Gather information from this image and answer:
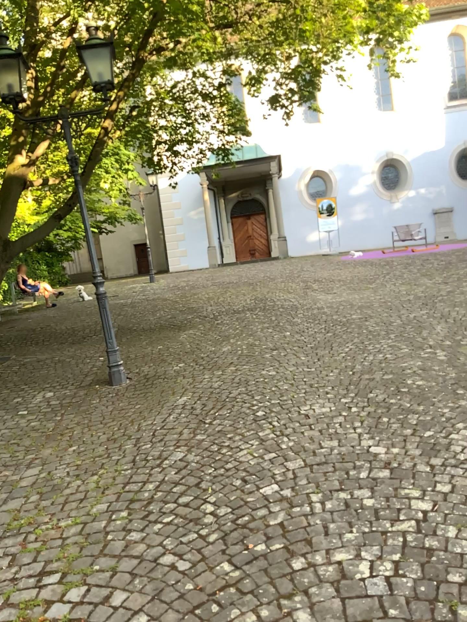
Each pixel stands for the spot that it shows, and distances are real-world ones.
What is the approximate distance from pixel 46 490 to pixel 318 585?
6.18ft

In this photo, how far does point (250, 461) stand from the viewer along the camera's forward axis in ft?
9.96

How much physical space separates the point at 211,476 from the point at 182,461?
0.33 meters

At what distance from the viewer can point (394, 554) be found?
6.52 feet

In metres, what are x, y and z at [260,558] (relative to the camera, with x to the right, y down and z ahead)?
(0.11, 1.04, 2.10)

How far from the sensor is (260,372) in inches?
197

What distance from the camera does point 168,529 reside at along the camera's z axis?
244 cm

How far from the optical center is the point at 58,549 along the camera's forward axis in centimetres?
243

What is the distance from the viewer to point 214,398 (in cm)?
443

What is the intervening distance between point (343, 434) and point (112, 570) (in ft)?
5.23

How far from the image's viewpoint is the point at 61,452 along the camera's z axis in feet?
12.3

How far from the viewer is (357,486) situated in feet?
8.30

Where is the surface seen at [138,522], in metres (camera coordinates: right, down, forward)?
(-0.46, 1.08, 2.54)

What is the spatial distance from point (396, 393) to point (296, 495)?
1.54 m

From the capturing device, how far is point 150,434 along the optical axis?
3.80 metres

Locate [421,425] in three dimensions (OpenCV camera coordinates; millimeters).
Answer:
(1147, 738, 3131)
